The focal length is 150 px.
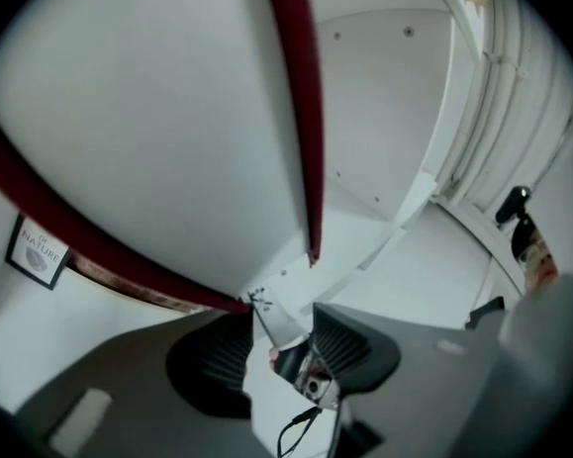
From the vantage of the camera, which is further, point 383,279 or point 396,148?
point 383,279

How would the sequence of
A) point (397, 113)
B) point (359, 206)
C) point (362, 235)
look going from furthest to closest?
1. point (359, 206)
2. point (362, 235)
3. point (397, 113)

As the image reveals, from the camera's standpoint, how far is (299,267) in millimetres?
306

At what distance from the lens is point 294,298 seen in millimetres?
274

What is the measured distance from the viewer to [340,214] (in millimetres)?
364

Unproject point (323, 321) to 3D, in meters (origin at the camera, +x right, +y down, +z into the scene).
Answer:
(0.023, 0.056, 0.081)

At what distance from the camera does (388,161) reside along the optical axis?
239 millimetres

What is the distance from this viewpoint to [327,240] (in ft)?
1.085

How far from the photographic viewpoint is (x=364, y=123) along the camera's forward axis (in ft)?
0.754

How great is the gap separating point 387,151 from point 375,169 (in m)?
0.050

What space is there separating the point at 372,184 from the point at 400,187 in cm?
6.7

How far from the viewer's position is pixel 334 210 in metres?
0.375

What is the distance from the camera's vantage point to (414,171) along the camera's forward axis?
206 mm

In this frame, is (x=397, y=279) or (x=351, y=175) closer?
(x=351, y=175)

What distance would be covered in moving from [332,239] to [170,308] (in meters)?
0.676

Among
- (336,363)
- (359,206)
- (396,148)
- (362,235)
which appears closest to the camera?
(336,363)

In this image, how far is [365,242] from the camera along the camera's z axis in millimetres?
310

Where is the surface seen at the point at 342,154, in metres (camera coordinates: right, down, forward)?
(0.135, -0.177, 0.326)

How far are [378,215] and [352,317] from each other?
0.345m

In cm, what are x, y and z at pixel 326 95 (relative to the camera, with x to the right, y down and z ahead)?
(8.6, -28.1, 24.8)

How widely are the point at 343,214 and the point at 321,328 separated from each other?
32.1 cm

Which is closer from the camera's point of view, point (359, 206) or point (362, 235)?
point (362, 235)

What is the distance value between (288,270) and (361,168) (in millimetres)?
278
